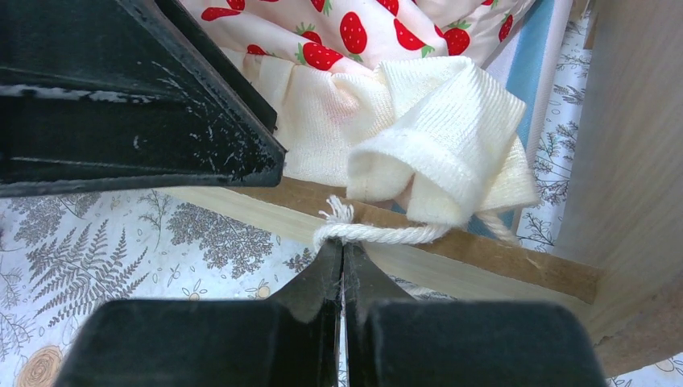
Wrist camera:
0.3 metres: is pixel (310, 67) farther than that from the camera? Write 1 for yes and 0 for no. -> 0
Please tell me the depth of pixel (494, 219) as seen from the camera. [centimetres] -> I'd say 12.3 centimetres.
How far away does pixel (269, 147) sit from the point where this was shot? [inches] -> About 4.4 inches.
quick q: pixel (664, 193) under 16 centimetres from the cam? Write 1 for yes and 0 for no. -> 1
